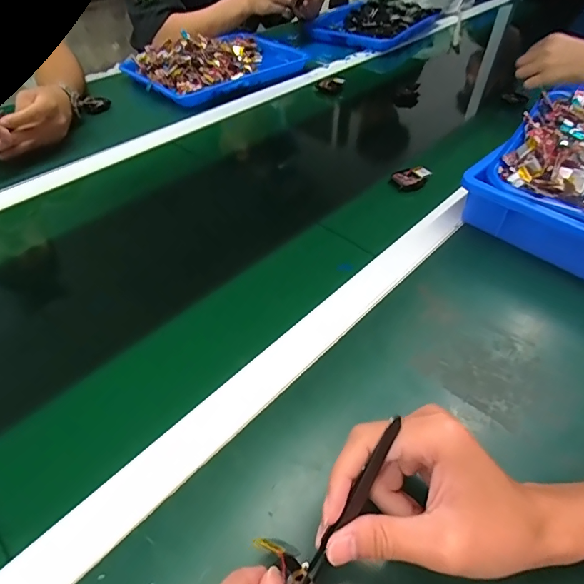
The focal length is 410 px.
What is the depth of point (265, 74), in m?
0.826
